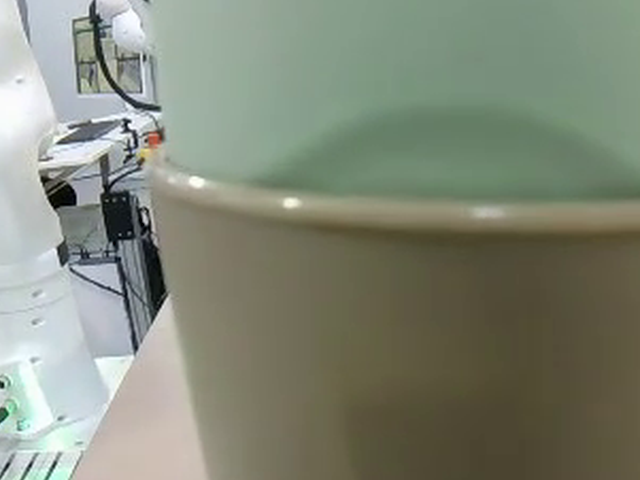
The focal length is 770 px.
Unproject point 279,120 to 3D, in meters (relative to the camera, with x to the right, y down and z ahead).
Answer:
(-0.003, -0.010, 0.060)

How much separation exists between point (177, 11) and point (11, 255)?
813mm

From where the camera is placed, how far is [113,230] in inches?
96.71

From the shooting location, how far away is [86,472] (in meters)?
0.516

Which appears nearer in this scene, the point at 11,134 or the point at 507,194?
the point at 507,194

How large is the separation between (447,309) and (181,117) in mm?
30

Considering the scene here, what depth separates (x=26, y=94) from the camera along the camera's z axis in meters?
0.792

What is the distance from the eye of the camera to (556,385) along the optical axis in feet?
0.186

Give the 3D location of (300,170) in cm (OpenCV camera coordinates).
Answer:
(-0.2, -0.6, 6.1)

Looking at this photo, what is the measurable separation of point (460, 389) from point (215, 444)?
30 mm

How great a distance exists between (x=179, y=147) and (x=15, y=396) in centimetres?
84.4

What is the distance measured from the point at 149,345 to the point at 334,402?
0.685m

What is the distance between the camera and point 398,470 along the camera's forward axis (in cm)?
6.3

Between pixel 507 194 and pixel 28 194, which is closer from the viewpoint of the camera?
pixel 507 194

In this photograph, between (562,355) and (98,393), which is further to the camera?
(98,393)

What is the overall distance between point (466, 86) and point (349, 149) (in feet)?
0.034

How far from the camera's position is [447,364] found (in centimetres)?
5.8

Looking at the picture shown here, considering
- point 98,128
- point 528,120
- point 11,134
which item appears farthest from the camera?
point 98,128

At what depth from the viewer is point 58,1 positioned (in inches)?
219.78

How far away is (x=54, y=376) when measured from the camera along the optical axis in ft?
2.745

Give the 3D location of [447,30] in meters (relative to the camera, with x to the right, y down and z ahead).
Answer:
(0.009, -0.015, 0.053)

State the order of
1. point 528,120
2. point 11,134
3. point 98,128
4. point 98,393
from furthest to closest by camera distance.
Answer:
1. point 98,128
2. point 98,393
3. point 11,134
4. point 528,120

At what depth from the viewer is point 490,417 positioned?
59 mm
